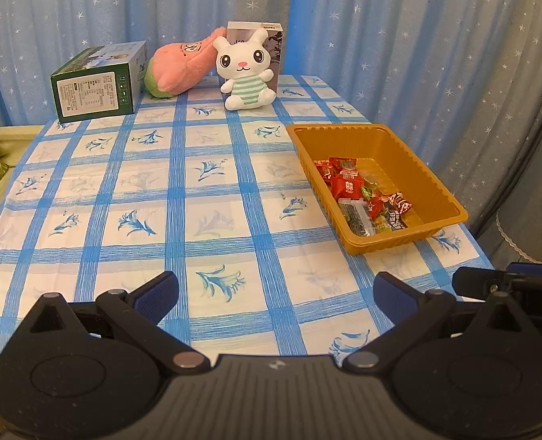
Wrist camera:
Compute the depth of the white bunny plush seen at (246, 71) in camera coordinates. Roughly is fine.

60 cm

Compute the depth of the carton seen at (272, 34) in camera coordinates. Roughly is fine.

61 cm

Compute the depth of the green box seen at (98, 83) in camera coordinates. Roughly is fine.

54 cm

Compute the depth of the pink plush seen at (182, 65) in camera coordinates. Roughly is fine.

63 cm

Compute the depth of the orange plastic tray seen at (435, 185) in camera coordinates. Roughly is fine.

43 cm

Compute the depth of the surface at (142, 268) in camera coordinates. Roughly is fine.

35 cm

